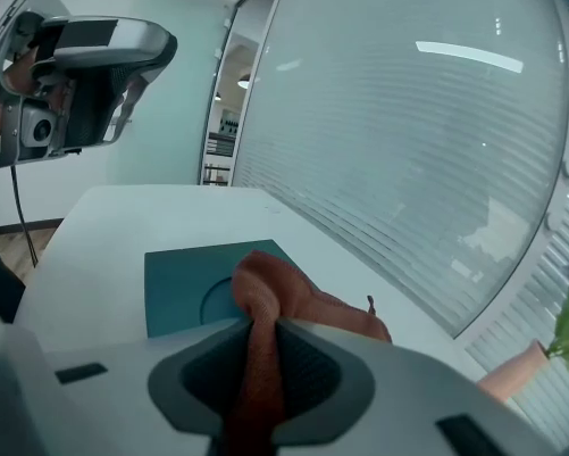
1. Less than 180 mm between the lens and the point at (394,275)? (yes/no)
no
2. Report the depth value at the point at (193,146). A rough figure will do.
It's roughly 1434 mm from the lens.
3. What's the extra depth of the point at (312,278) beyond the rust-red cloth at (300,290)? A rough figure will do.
181 mm farther.
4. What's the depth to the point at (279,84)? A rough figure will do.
597 mm, roughly.
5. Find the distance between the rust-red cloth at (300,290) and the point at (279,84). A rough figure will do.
Approximately 800 mm.
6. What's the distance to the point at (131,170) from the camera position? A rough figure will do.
Close to 1153 mm.
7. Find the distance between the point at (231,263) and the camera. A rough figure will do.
Looks like 163 mm.
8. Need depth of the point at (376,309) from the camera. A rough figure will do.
I'd say 268 mm.
